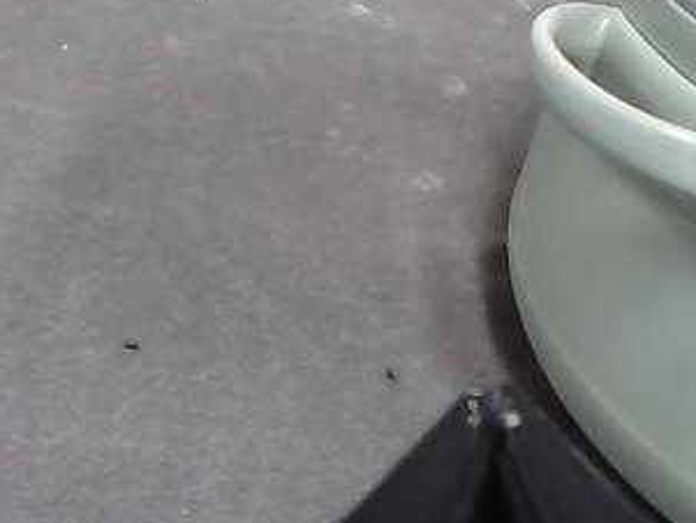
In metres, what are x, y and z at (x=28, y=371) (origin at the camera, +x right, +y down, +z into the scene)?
(-0.083, 0.029, 0.295)

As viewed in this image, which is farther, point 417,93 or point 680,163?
point 417,93

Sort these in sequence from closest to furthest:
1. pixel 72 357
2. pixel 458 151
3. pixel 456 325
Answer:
1. pixel 72 357
2. pixel 456 325
3. pixel 458 151

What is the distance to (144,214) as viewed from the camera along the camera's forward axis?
1.172 ft

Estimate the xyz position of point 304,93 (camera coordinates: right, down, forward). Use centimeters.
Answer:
(-1.8, -7.0, 44.0)

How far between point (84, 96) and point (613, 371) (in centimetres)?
23.6

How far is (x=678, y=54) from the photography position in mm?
236

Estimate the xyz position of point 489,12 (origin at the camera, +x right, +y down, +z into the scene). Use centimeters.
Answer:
(7.3, -13.1, 54.2)

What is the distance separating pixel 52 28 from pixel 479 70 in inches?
7.27

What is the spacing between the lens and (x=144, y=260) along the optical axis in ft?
1.111

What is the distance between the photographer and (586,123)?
22.3cm

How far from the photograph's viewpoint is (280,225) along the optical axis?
0.365m

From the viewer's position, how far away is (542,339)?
0.995ft

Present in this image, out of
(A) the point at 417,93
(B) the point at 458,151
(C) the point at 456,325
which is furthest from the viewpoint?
(A) the point at 417,93

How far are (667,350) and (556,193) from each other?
0.060 m

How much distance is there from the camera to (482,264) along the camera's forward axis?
0.365 m

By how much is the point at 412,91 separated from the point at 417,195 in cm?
8.2

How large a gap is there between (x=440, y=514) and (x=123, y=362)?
21.7 cm

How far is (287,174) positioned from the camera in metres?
0.390

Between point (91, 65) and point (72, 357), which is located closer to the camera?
point (72, 357)

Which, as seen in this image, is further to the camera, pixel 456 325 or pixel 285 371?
pixel 456 325

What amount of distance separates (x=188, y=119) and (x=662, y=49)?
0.703 ft

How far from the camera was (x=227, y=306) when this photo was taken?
32.8cm
